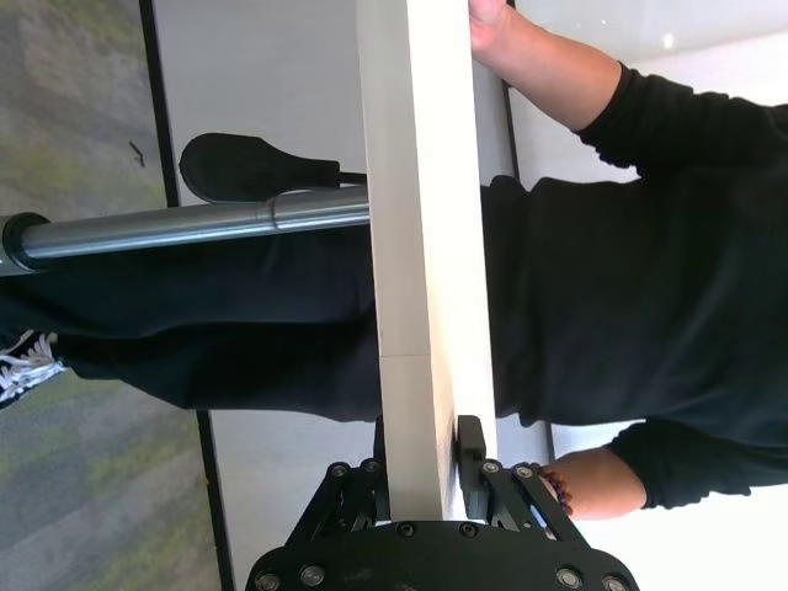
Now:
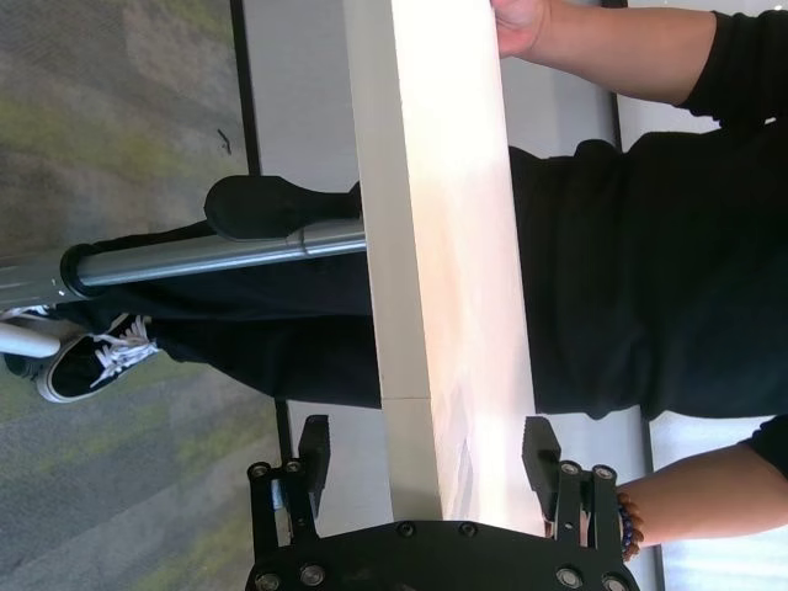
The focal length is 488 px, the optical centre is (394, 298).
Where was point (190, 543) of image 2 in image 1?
[104, 565]
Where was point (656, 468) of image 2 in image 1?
[556, 457]
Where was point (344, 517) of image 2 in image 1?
[270, 527]
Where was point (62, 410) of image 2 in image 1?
out of view
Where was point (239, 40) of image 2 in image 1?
[151, 52]
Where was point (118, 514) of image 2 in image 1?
[21, 540]
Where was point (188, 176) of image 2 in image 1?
[98, 190]
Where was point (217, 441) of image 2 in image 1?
[134, 458]
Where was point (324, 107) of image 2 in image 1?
[240, 122]
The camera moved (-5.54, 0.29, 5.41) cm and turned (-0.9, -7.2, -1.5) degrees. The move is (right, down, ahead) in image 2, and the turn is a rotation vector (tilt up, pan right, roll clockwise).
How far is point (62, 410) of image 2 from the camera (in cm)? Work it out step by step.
Same point in image 1: out of view, so can't triangulate
Estimated depth ≈ 84.5 cm
